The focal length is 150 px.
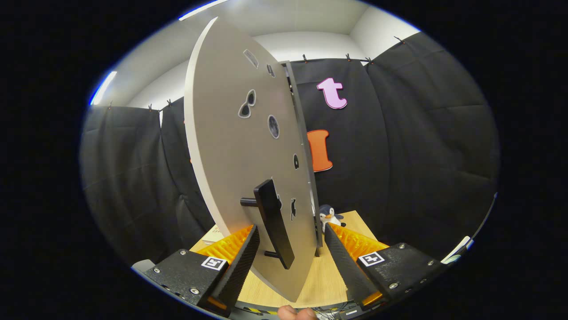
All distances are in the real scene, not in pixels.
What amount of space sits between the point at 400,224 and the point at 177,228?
1.835m

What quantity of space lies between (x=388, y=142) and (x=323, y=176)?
0.569 meters

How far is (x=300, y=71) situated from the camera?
2.740ft

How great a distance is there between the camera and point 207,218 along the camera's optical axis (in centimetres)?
99.1

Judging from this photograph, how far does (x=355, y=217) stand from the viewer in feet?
2.612

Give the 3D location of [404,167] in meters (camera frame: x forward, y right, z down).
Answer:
(0.796, 0.831, 0.016)

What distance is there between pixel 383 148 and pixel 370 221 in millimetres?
672

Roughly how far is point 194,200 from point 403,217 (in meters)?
1.704

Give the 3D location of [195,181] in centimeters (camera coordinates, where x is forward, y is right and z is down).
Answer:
(97.2, -72.3, 13.7)

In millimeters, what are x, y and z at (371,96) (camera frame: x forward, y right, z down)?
(808, 597, -570)

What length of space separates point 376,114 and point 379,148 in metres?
0.278

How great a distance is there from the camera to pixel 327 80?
0.827 metres

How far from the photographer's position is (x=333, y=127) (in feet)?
2.920

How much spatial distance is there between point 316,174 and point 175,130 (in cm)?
122.6

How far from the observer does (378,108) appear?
2.682 feet

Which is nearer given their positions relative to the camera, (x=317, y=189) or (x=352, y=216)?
(x=352, y=216)

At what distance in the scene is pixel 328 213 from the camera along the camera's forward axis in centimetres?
70.6

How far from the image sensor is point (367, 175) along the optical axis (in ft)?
3.022

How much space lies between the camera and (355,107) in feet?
2.775

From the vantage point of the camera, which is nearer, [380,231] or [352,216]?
[352,216]
